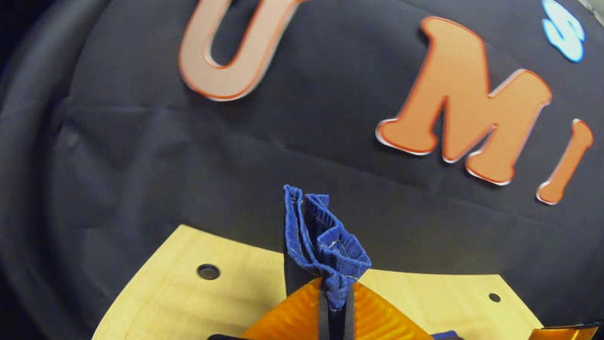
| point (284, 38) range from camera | 37.2 cm. |
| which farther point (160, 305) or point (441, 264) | Point (441, 264). |
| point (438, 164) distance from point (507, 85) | 26.9 cm. |
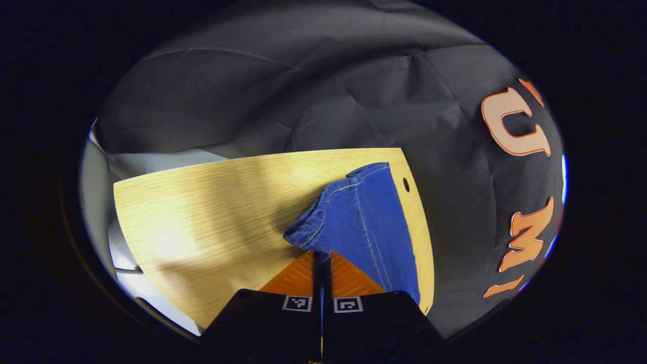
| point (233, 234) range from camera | 12.6 cm. |
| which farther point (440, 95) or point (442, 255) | Point (442, 255). |
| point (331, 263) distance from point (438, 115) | 65.7 cm. |
